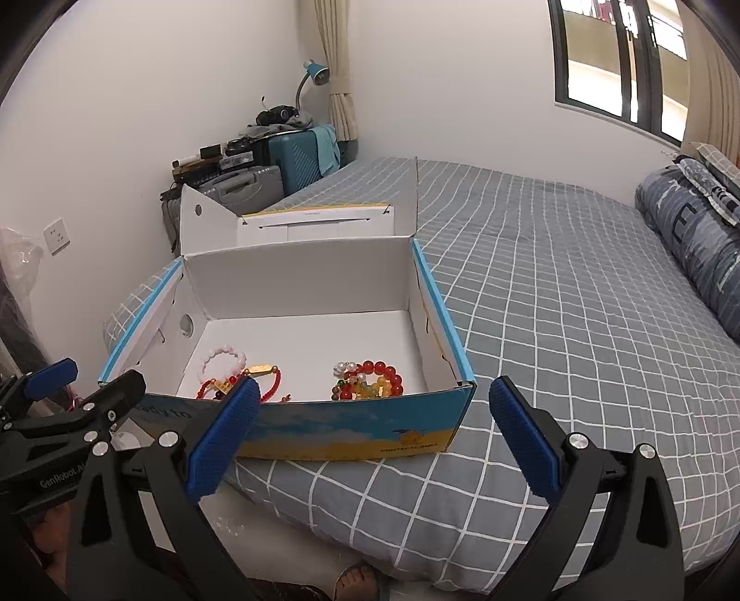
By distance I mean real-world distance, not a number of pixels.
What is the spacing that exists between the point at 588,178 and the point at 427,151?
782 millimetres

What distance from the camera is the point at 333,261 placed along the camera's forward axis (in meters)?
0.37

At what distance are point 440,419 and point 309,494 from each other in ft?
0.48

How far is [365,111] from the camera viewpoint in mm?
1205

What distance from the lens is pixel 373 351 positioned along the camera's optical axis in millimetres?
361

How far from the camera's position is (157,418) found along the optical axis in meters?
0.19

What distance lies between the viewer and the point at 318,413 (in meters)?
0.18

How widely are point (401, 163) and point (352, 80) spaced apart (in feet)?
1.78

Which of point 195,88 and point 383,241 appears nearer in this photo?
point 383,241

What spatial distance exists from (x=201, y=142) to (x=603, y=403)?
137.5 centimetres

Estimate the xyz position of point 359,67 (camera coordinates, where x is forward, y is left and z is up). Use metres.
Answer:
(1.067, 0.096, 1.166)

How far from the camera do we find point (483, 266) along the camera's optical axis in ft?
1.80

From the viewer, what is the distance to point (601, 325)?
0.38 m

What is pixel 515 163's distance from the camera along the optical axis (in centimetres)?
106.5

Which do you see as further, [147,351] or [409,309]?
[409,309]

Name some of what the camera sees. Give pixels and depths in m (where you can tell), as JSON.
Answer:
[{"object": "grey checked sheet", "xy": [555, 301], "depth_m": 0.443}, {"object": "open white cardboard box", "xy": [301, 287], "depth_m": 0.390}, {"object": "pink bead bracelet", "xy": [222, 363]}, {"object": "rolled blue quilt", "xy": [694, 241]}]

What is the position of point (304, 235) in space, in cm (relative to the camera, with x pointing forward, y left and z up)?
(57.2, 15.4, 13.8)

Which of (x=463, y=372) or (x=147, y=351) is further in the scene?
(x=147, y=351)
